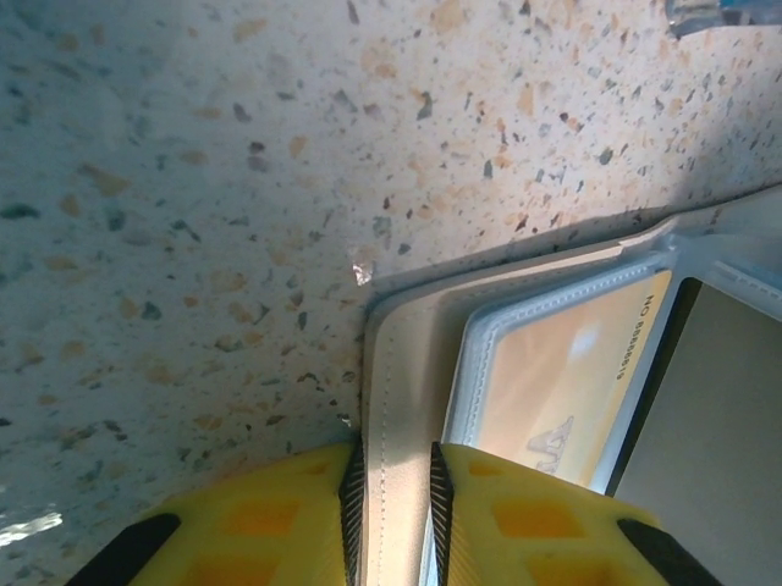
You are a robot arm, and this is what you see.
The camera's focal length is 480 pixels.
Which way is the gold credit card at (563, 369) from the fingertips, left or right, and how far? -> About 3.5 centimeters right.
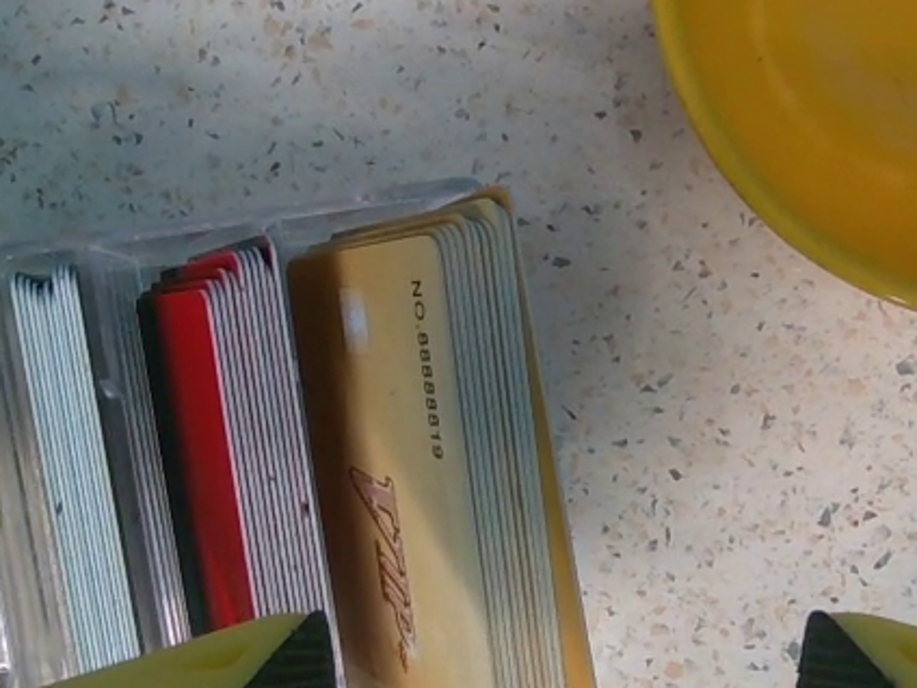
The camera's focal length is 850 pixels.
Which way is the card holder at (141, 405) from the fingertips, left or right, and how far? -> About 7.1 centimeters left.
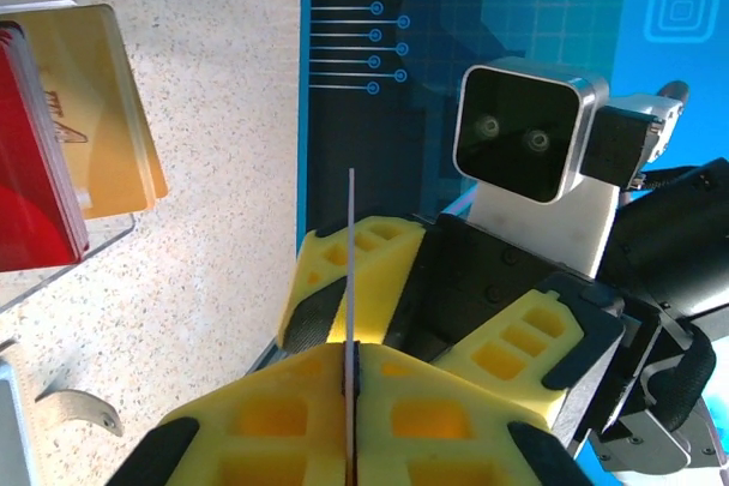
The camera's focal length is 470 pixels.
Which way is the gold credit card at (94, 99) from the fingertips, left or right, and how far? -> About 10.4 centimeters left.
